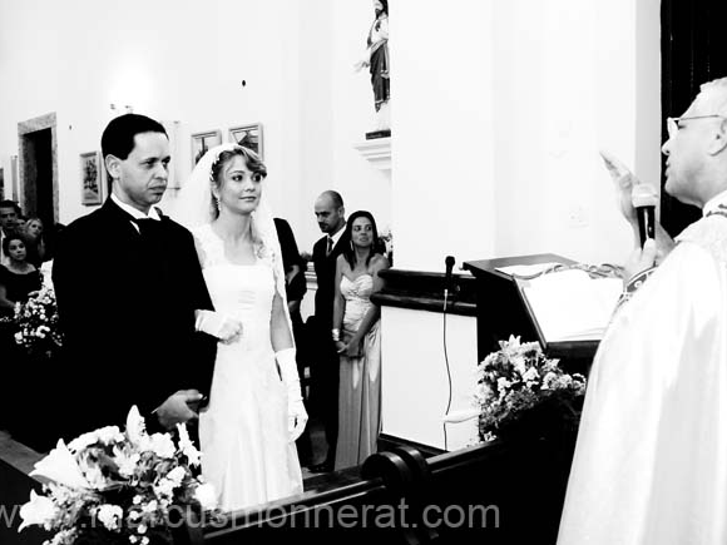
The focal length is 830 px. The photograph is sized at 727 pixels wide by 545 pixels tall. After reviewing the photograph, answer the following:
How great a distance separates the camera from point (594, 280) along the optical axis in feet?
10.9

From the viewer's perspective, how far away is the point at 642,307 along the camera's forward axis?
2.09 metres

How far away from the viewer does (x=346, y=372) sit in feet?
19.0

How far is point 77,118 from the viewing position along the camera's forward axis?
13.7 meters

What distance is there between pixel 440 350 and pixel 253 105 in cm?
523

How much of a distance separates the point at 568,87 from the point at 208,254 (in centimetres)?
225

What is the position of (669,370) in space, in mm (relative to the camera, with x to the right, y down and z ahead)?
(753, 240, 2029)

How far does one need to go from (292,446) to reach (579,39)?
2.65 meters

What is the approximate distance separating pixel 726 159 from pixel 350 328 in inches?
151

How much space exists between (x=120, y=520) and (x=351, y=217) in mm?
4313

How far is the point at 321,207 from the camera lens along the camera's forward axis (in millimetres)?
6638

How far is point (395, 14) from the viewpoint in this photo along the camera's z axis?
515 centimetres

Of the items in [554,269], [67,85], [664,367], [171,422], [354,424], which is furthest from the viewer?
[67,85]

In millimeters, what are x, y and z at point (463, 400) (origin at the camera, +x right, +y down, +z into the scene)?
(575, 737, 4782)

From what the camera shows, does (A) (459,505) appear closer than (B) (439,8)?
Yes

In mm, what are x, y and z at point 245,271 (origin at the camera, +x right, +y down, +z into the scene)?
(-507, -5, 3564)

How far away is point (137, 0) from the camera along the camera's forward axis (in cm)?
1171

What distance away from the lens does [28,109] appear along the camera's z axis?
15.4 meters

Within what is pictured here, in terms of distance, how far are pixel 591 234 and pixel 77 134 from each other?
11175 mm

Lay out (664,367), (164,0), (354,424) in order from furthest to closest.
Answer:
(164,0)
(354,424)
(664,367)

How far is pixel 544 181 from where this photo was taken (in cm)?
471

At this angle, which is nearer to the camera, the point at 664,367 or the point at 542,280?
the point at 664,367

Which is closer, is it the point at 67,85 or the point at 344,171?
the point at 344,171
